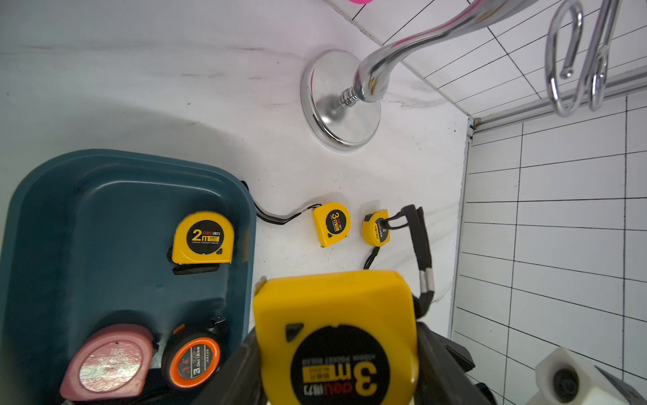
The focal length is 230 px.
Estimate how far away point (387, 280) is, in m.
0.078
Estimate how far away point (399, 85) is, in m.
0.464
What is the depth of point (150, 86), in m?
0.245
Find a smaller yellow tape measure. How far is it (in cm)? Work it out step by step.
Pixel: (331, 215)
Edges: (327, 204), (338, 241)
Size in pixels = √((338 - 327)² + (241 - 204)²) = 39 px
Physical size ≈ 5.7 cm
Distance from the camera = focal length × physical size / size in pixels = 230 × 5.7 / 39 = 33.6 cm
